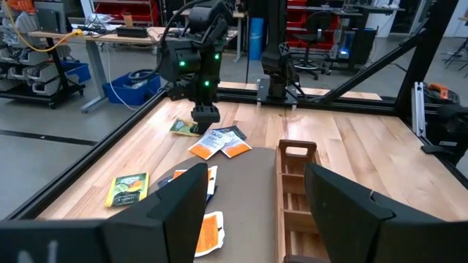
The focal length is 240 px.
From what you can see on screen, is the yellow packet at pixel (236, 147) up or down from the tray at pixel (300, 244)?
Up
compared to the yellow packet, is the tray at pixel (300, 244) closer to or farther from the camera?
Closer
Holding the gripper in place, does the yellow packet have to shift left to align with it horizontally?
No
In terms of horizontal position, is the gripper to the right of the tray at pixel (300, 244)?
No
